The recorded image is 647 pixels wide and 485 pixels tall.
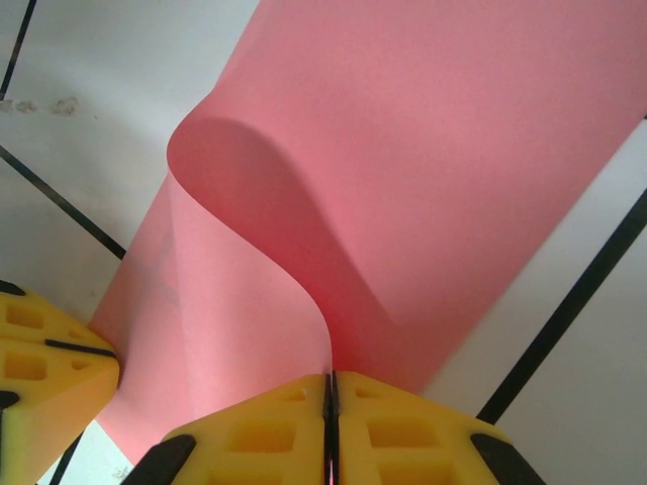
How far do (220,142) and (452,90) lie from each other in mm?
63

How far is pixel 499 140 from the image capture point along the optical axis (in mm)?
88

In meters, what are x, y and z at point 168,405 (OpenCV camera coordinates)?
(-0.048, 0.050, 0.124)

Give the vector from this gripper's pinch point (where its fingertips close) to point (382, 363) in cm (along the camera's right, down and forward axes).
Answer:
(1.3, -0.6, 0.5)

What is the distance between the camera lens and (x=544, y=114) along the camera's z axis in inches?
3.33

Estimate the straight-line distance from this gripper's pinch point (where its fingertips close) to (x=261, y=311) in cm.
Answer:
3.0

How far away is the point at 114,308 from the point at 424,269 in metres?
0.10

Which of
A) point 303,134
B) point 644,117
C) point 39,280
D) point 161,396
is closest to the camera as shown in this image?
point 644,117

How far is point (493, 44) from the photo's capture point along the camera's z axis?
8.8 centimetres

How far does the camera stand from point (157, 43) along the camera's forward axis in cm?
12.4

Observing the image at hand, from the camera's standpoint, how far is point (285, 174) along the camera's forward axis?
0.11 metres

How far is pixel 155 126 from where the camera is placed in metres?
0.12

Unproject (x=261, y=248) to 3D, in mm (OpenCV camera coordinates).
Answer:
(-17, 0, 109)

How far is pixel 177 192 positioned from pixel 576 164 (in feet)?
0.34

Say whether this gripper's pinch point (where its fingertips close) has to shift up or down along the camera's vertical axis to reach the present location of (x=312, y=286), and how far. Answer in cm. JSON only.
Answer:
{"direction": "up", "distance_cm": 2.4}

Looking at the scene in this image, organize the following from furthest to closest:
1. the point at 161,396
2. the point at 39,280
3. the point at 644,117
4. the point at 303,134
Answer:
the point at 39,280 → the point at 161,396 → the point at 303,134 → the point at 644,117

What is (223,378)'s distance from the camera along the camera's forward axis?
0.11m

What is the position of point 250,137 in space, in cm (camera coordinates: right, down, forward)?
(-2.0, -3.0, 11.0)

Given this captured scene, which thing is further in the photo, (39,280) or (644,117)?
(39,280)

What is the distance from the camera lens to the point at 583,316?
8.3 cm

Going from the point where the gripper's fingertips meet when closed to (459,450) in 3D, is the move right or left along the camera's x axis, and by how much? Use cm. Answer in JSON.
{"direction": "right", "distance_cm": 1.8}

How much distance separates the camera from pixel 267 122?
109 mm

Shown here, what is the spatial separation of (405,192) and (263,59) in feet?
0.18

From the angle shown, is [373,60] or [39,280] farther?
[39,280]
